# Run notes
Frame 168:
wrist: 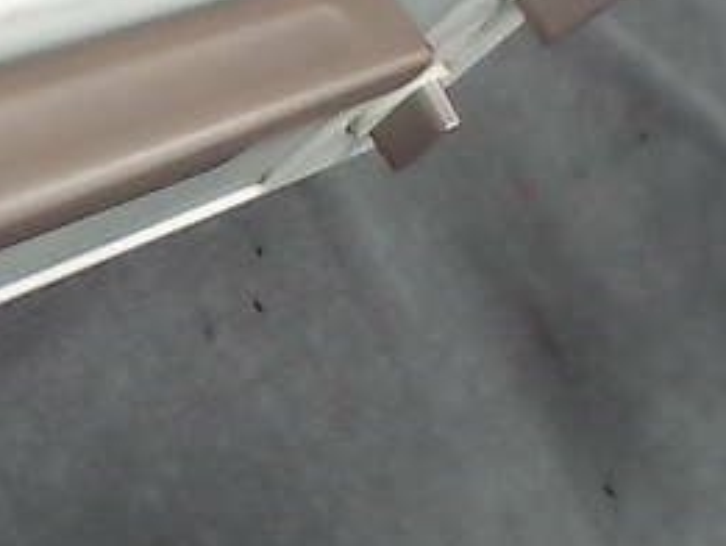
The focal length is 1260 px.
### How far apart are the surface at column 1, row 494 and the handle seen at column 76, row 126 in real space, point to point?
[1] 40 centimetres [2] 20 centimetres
[2]

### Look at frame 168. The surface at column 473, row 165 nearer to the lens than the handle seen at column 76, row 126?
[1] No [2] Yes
[1]

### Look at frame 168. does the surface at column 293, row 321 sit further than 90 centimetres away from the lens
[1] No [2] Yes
[1]

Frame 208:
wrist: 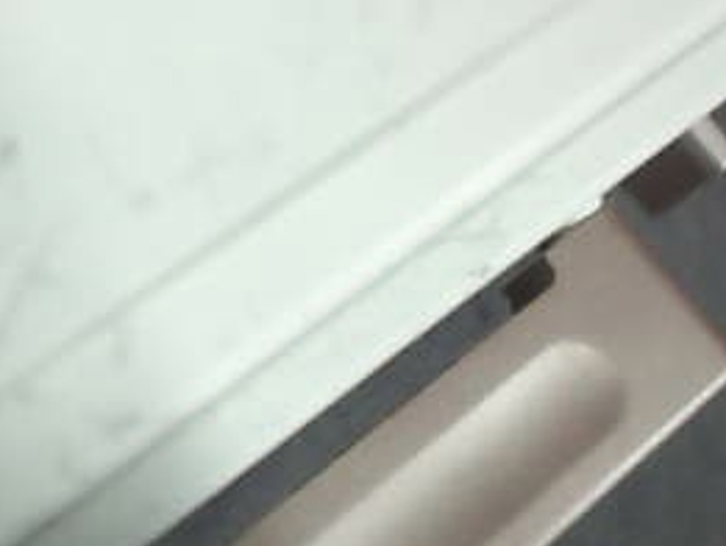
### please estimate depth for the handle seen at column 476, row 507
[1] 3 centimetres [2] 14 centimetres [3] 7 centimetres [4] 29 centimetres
[2]

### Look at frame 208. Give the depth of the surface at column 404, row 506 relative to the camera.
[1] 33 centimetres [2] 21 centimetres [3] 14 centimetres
[3]

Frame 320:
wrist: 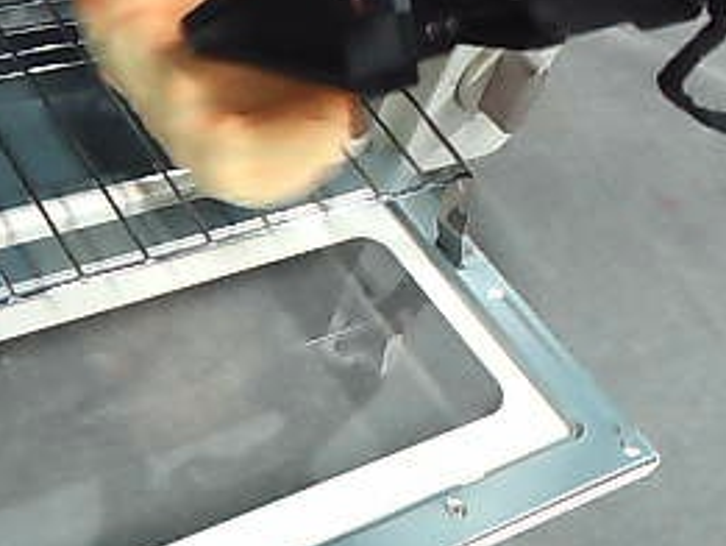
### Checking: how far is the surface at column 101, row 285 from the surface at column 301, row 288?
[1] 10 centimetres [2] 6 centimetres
[1]

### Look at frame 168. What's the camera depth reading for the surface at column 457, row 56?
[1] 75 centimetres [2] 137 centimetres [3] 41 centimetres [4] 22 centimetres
[3]

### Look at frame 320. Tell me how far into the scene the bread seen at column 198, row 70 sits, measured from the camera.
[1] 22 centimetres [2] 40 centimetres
[2]

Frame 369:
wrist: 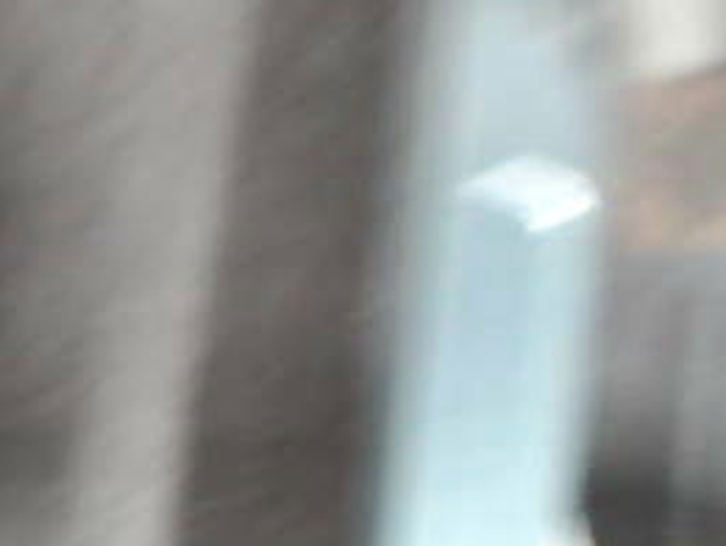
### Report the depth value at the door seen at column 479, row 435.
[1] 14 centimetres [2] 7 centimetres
[1]

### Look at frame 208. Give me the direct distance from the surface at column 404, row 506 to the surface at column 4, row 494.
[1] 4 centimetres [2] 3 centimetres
[1]

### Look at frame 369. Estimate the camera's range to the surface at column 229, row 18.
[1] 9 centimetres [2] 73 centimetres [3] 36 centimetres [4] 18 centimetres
[4]

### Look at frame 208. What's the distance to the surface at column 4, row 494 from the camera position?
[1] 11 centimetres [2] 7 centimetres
[1]

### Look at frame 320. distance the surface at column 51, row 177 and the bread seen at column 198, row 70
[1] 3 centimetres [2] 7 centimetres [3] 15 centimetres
[2]

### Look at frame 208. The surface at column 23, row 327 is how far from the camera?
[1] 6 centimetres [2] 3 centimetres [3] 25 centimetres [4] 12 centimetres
[4]

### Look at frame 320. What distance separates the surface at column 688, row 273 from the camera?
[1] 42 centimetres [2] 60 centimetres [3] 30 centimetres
[2]

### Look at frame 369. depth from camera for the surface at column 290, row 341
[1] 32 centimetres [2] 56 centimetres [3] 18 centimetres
[3]

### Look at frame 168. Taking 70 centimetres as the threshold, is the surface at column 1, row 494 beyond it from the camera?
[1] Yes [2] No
[2]

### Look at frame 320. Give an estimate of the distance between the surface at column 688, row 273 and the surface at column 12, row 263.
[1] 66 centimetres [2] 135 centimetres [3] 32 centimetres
[3]

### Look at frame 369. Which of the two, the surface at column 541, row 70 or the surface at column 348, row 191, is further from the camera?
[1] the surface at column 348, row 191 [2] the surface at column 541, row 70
[1]

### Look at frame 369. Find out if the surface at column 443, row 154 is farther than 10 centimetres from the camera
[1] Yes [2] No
[1]

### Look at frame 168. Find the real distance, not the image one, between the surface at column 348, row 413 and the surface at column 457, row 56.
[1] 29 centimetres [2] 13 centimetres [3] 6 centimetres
[2]

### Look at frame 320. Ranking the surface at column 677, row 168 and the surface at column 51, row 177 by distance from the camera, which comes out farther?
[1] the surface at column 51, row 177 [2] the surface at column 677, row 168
[2]

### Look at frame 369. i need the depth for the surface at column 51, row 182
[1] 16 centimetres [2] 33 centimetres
[1]

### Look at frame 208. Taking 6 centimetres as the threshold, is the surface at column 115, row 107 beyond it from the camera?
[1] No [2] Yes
[2]

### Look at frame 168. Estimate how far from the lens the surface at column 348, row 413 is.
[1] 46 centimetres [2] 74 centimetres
[1]

